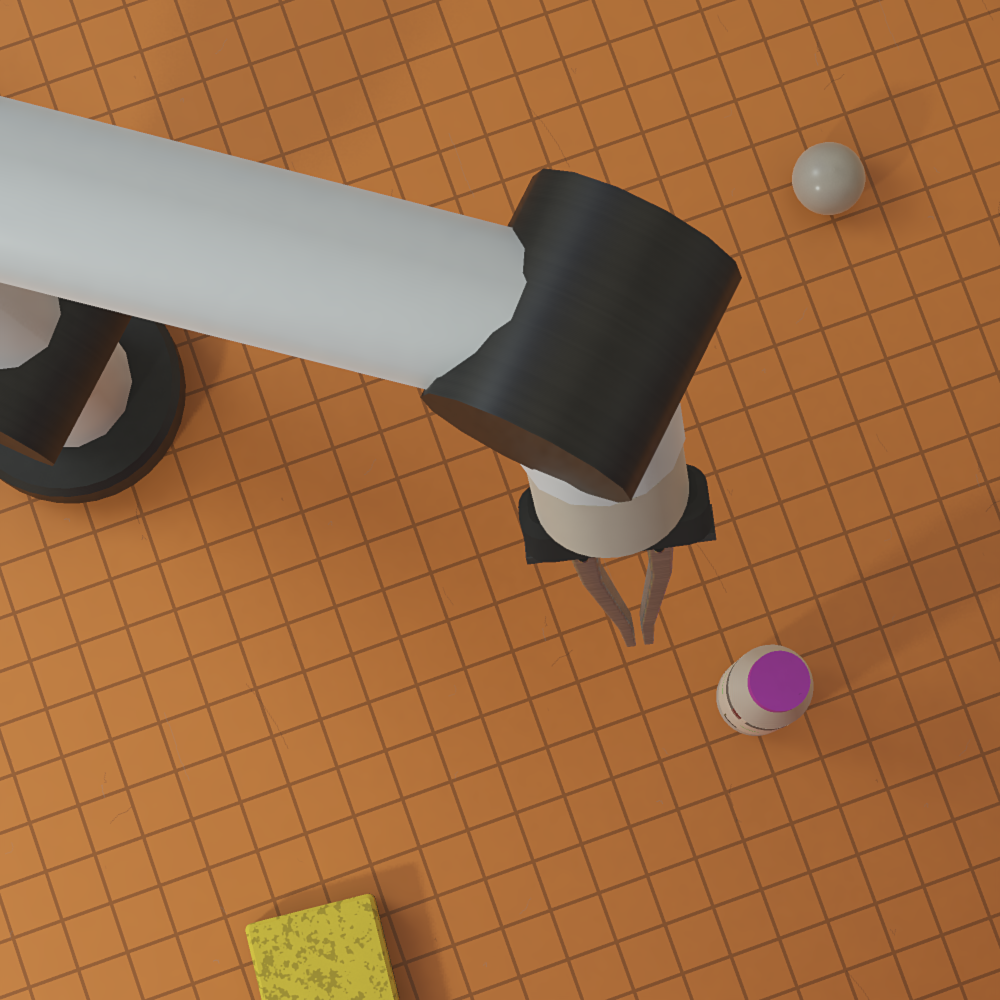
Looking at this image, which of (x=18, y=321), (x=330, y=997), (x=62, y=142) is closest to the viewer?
(x=62, y=142)

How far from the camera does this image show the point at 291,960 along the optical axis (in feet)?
4.680

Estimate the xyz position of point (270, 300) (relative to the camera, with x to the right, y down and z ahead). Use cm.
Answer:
(-8.9, -7.7, 105.7)

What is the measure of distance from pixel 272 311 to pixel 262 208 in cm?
4.0

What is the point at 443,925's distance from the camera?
1456mm

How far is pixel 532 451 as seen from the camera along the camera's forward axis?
3.576 ft

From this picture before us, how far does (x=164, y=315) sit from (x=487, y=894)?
1.625ft

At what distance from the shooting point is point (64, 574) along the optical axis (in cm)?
148.1

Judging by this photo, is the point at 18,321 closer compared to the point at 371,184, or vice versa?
the point at 18,321

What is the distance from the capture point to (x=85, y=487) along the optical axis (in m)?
1.453

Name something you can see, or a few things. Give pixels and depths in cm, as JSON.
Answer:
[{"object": "bottle", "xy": [765, 690], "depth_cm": 134.7}]

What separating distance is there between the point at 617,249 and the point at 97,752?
21.29 inches

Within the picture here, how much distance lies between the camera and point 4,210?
41.19 inches

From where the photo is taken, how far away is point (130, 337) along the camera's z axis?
146.3 cm

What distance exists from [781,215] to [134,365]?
14.38 inches

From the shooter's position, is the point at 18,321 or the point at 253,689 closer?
the point at 18,321

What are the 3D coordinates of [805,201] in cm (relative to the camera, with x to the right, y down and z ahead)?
(16.6, -16.3, 148.5)

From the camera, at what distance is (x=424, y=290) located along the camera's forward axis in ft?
3.470
